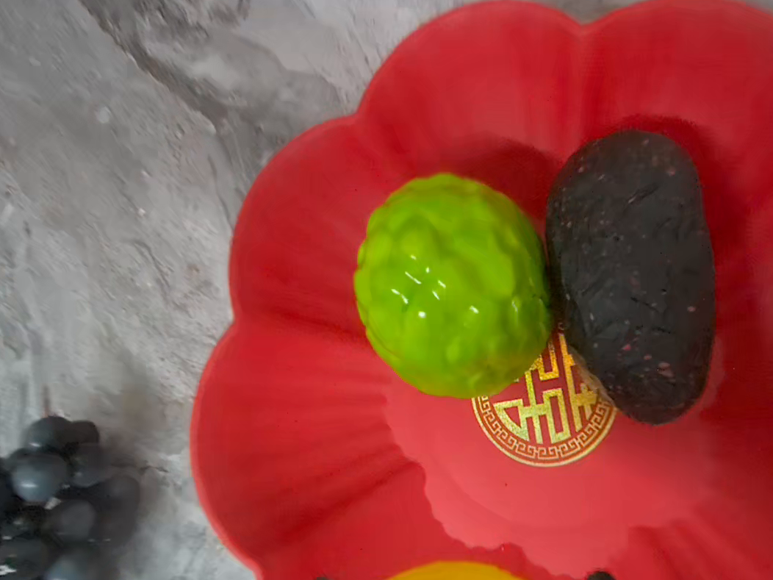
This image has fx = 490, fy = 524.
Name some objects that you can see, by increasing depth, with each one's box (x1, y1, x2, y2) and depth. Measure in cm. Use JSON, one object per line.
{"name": "green bumpy fruit", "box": [354, 174, 553, 398], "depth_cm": 14.6}
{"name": "black oval stone", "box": [545, 131, 716, 424], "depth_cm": 14.8}

